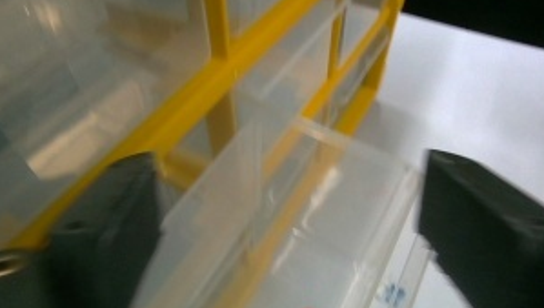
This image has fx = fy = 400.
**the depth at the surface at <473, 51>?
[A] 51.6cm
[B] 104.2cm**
A

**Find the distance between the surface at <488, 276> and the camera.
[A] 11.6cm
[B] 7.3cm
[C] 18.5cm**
B

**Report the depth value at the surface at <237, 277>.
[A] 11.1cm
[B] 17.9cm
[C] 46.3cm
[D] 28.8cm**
D

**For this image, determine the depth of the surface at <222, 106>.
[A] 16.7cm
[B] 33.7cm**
A

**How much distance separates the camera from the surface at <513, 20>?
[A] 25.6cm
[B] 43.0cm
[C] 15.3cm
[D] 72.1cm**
D

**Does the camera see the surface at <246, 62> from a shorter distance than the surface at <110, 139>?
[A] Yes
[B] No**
B

